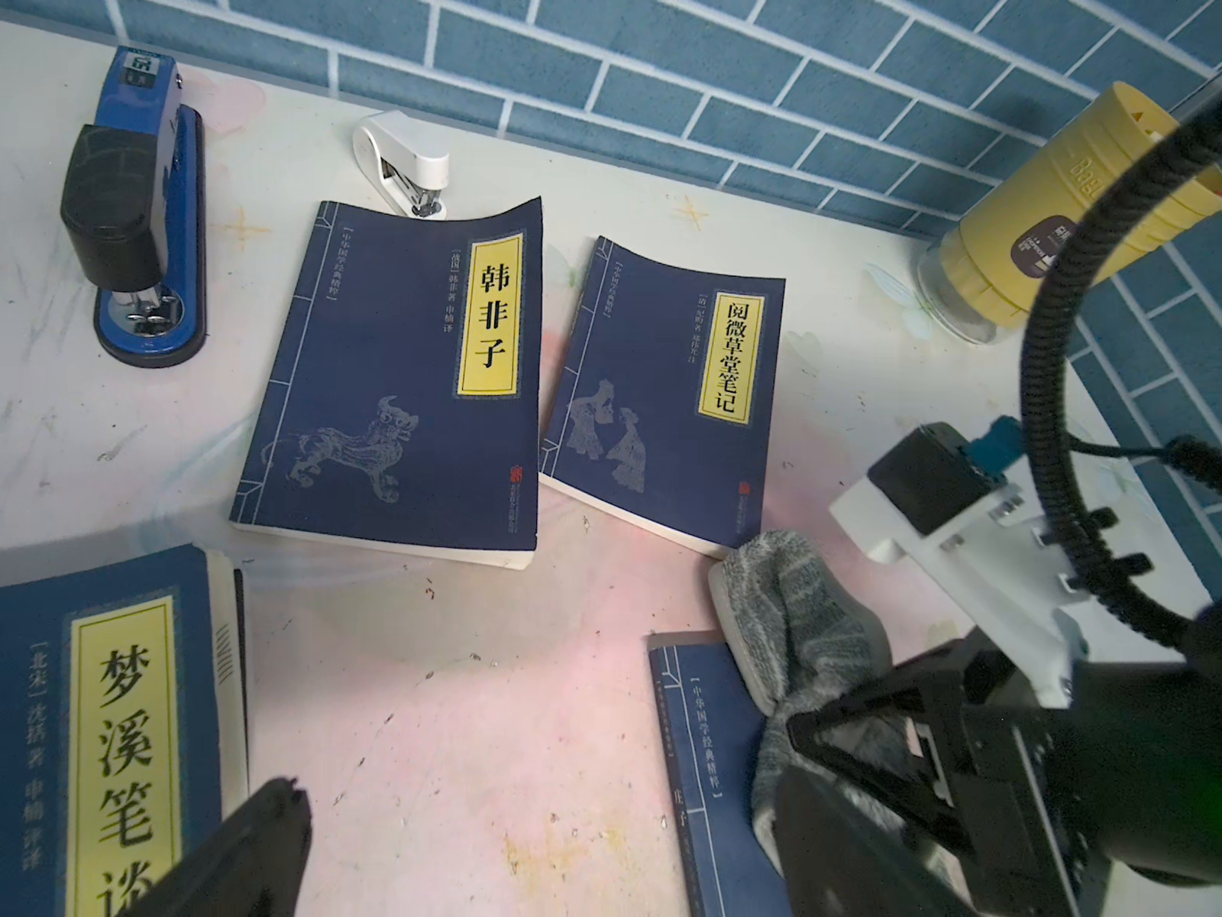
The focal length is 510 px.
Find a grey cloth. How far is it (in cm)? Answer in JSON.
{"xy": [809, 641], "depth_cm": 25.1}
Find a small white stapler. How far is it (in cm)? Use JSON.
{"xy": [401, 157], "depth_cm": 28.4}
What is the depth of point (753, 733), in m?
0.25
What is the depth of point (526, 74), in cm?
37.1
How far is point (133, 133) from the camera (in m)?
0.21
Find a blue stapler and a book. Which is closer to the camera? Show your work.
Blue stapler: at (131, 208), depth ≈ 19.1 cm
Book: at (391, 460), depth ≈ 23.8 cm
Compare the depths: 19.1 < 23.8
Closer to the camera: blue stapler
